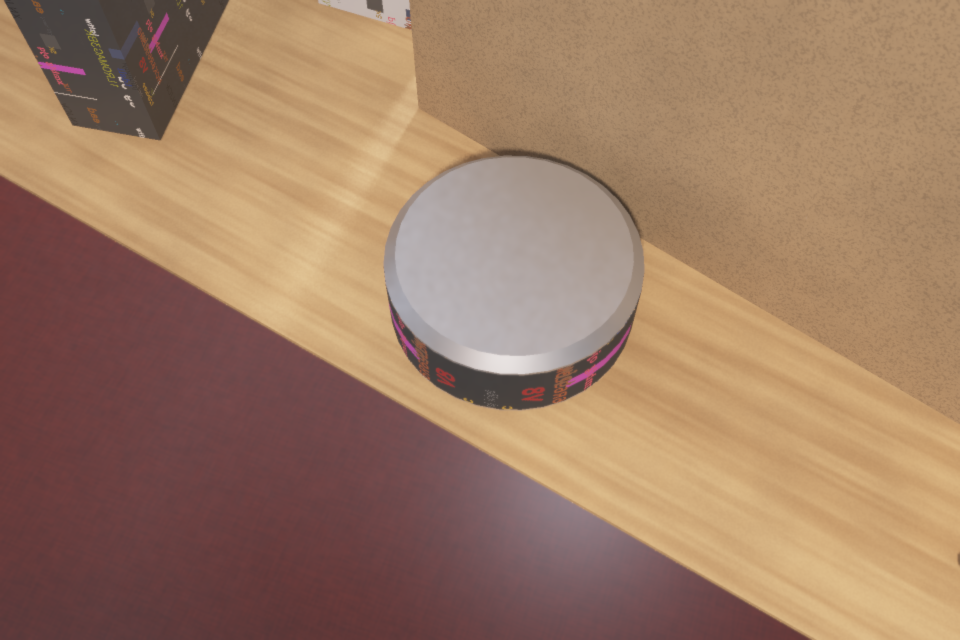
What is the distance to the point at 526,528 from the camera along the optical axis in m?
1.258

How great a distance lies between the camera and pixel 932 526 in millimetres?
303

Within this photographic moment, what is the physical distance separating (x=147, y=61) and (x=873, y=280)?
265 millimetres

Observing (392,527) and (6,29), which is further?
(392,527)

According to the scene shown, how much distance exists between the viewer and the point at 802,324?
335 millimetres

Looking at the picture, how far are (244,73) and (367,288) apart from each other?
0.389ft

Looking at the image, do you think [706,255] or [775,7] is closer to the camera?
[775,7]

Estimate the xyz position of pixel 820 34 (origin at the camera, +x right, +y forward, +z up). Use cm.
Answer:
(8.6, 24.5, 7.2)

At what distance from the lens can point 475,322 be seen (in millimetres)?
300

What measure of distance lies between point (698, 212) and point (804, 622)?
13.3 cm

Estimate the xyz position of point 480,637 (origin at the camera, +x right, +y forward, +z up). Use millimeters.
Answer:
(1, 1190, -389)

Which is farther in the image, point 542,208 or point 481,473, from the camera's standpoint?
point 481,473

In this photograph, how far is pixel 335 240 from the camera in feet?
1.176

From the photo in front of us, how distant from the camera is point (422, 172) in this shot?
1.227 ft

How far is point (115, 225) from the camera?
1.188 ft

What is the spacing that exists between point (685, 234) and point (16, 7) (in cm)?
24.3

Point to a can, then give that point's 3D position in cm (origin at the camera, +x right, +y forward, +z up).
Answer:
(513, 281), at (1.1, 30.8, 1.2)

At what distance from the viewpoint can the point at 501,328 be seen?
0.299 metres
